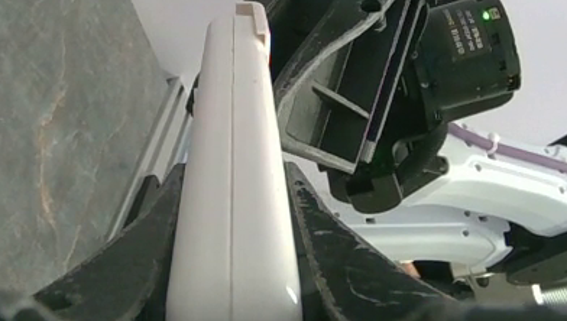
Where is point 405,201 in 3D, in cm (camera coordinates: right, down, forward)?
(8.5, 2.8, 45.3)

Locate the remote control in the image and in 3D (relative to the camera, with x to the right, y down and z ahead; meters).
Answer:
[235,168], at (-0.008, 0.001, 0.099)

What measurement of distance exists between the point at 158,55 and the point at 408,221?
40.9cm

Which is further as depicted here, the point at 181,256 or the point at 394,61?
the point at 394,61

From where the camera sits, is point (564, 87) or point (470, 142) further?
point (564, 87)

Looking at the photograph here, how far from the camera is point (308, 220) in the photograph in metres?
0.107

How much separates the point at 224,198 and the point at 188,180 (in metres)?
0.011

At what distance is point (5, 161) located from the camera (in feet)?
1.359

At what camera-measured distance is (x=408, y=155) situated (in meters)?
0.395

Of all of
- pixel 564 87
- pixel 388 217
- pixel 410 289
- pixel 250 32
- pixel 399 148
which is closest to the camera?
pixel 410 289

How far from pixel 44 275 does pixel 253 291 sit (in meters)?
0.399

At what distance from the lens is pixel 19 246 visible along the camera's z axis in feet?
1.357

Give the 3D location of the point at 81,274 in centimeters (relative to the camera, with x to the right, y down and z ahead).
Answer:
(-2.7, 1.5, 8.4)

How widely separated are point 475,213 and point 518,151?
80 mm

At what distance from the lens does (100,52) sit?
0.596m

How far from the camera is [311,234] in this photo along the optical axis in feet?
0.329

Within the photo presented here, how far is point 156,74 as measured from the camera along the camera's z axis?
734 millimetres

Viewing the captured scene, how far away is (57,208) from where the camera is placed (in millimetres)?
468
